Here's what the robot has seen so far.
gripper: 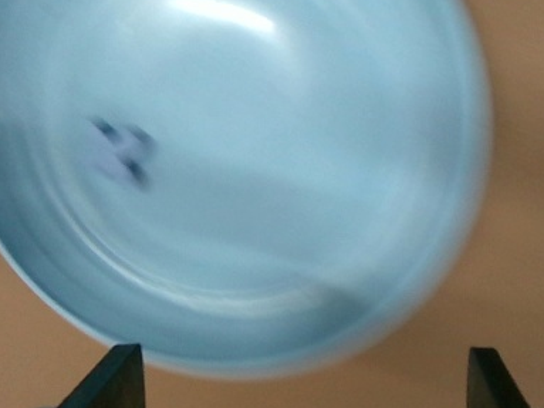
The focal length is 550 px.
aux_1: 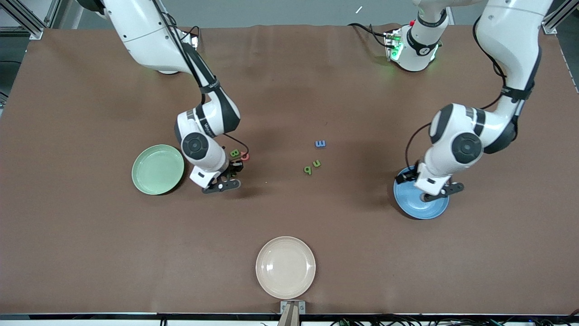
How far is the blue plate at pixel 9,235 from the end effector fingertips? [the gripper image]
It's 5.5 in.
